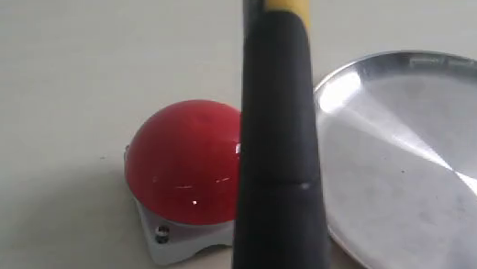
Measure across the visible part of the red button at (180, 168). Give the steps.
Actual size ≈ 10.1 cm
Opposite edges: (177, 261), (183, 101)
Apparent size = √((183 − 177)² + (261 − 101)²) = 160 px
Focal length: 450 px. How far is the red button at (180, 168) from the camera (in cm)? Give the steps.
Distance = focal length × actual size / apparent size = 450 × 10.1 / 160 = 28.4 cm
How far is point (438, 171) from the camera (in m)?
0.361
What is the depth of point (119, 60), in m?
0.408
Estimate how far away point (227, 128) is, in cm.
27.4
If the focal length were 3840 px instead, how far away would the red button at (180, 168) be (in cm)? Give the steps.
Distance = focal length × actual size / apparent size = 3840 × 10.1 / 160 = 242.4 cm
